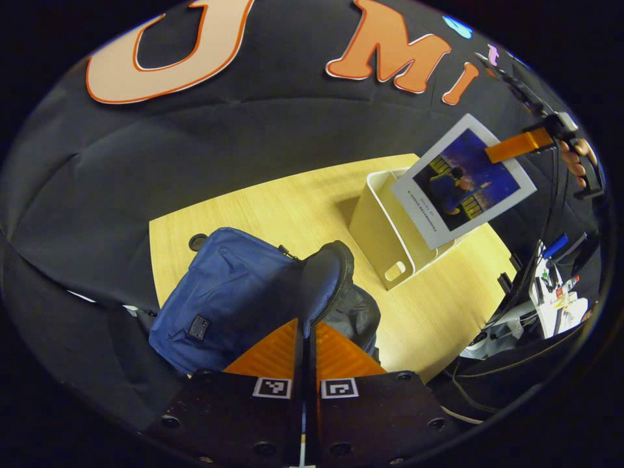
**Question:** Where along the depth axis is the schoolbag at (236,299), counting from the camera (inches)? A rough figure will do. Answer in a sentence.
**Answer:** Looking through the camera, the schoolbag at (236,299) is about 13 in away.

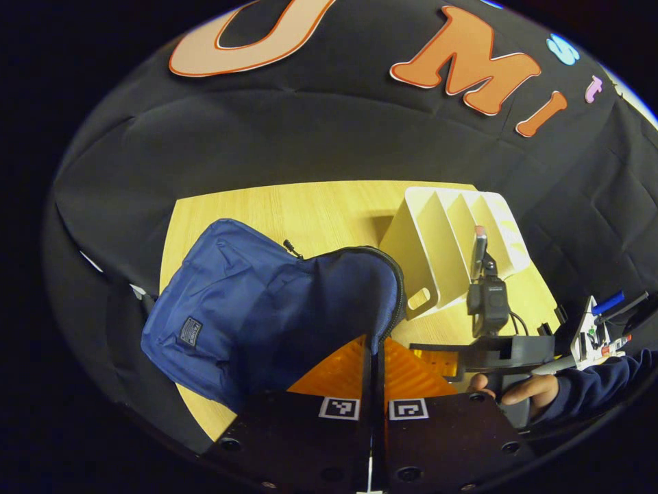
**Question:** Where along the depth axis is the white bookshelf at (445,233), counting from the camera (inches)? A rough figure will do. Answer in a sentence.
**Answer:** Looking through the camera, the white bookshelf at (445,233) is about 16 in away.

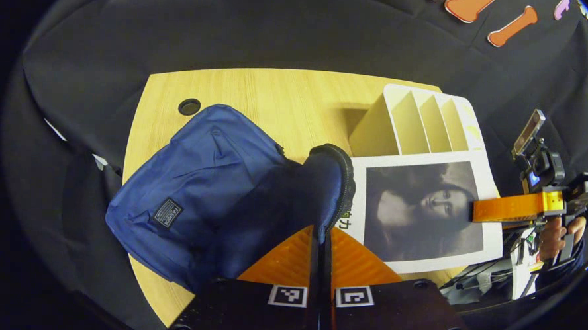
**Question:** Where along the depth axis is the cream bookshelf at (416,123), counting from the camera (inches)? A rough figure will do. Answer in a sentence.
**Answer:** Looking through the camera, the cream bookshelf at (416,123) is about 15 in away.

